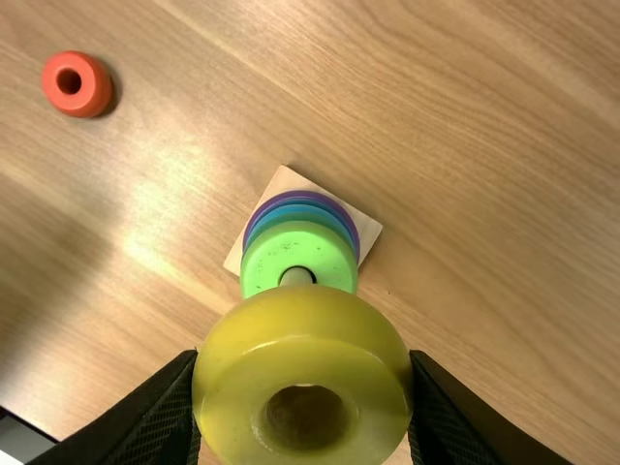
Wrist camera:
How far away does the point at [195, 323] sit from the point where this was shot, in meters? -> 0.295 meters
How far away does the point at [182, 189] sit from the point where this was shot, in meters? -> 0.279 meters
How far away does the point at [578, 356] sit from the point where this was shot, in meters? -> 0.292 meters
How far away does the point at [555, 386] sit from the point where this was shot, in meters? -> 0.296 meters
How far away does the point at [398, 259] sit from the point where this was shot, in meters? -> 0.283 meters
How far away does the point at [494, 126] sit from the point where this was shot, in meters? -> 0.266 meters
